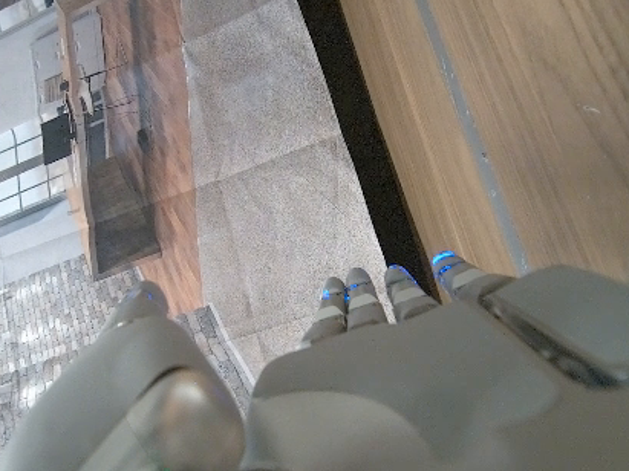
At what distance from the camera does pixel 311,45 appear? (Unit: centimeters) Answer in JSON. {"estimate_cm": 52.1}
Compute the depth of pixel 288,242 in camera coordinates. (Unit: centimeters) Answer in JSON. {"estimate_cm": 48.0}
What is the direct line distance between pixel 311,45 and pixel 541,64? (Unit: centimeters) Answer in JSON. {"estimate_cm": 40.0}
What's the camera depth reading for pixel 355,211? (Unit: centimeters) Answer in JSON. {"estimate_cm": 47.9}
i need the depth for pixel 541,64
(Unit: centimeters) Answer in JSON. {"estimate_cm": 18.8}
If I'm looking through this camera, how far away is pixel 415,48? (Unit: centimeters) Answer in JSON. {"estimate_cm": 33.2}
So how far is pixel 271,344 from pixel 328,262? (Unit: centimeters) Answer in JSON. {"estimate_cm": 13.0}
